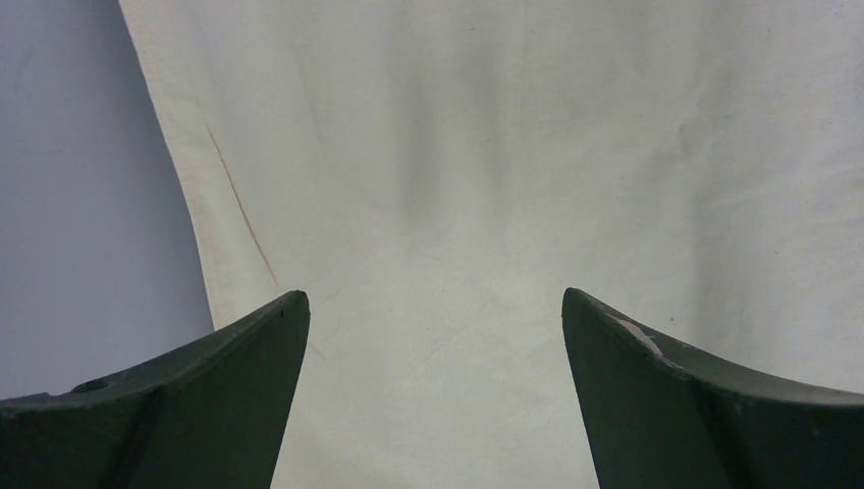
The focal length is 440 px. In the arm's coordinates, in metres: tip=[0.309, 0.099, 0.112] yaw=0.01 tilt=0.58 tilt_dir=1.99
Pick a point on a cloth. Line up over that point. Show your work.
Cloth: at (451, 158)
Where the gripper would land: (480, 218)
Error right in the picture ≈ -0.017 m
Error up in the picture ≈ 0.032 m
Picture right, in the arm's axes = (cos(yaw), sin(yaw)) = (cos(0.01), sin(0.01)) = (1.000, 0.010)
Picture up, in the arm's axes = (-sin(yaw), cos(yaw)) = (-0.010, 1.000)
Move = error right * picture right + error up * picture up = -0.017 * (1.000, 0.010) + 0.032 * (-0.010, 1.000) = (-0.017, 0.032) m
Target = tip + move = (0.309, 0.099) + (-0.017, 0.032) = (0.292, 0.131) m
Length of the move = sqrt((-0.017)^2 + 0.032^2) = 0.036 m
Lined up before the move (within 0.02 m)? 0.036 >= 0.02, so no
